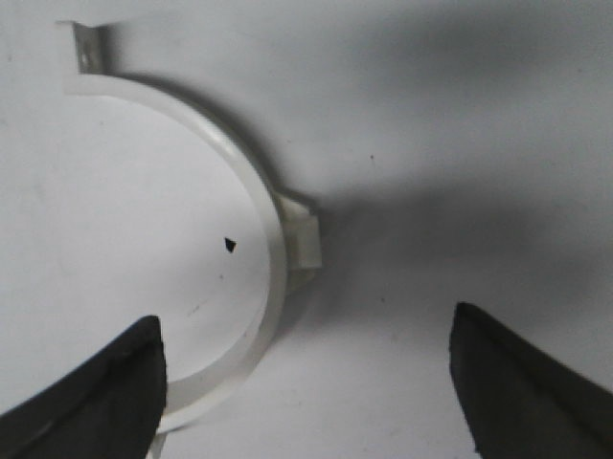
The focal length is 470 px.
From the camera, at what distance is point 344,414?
193 mm

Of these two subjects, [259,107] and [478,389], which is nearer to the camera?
[478,389]

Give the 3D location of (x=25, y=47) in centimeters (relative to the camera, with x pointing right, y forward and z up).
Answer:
(-9.4, 16.1, 5.8)

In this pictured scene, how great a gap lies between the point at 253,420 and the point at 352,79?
0.14 metres

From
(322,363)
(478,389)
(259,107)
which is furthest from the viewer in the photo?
(322,363)

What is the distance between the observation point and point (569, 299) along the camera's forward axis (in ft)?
0.61

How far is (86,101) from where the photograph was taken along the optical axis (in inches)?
6.49

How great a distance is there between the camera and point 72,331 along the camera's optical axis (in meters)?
0.18

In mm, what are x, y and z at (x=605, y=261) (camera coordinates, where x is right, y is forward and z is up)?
(117, 185, -17)

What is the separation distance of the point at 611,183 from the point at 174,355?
17.9 cm

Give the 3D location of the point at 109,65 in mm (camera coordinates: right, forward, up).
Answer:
(-66, 162, 52)

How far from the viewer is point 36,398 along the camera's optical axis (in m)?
0.08

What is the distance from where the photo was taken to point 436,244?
0.18 meters

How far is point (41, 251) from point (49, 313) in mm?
24

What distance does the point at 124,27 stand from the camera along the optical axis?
6.31 inches

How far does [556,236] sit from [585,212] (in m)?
0.01

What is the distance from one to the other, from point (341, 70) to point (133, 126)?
0.248 feet

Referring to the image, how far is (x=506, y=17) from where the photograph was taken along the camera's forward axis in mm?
165

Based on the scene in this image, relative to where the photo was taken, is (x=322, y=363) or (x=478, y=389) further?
(x=322, y=363)

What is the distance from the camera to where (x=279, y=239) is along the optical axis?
0.16 metres

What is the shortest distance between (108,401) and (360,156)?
11.8 cm

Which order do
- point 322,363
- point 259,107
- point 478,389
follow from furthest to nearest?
point 322,363, point 259,107, point 478,389
